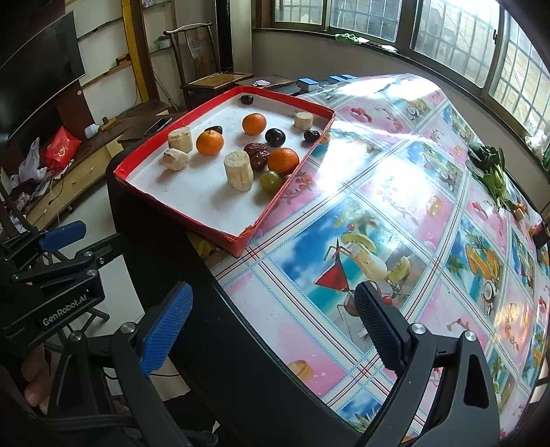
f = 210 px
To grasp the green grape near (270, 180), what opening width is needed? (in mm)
For the green grape near (270, 180), the width is 25mm.

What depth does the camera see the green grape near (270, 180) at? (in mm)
Measured from the camera, the green grape near (270, 180) is 219mm away.

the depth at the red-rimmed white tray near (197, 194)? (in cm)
Relative to the camera, the red-rimmed white tray near (197, 194) sits at a depth of 22.4cm.

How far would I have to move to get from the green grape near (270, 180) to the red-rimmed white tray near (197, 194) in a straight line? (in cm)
The 3D distance between the green grape near (270, 180) and the red-rimmed white tray near (197, 194) comes to 8.2cm.

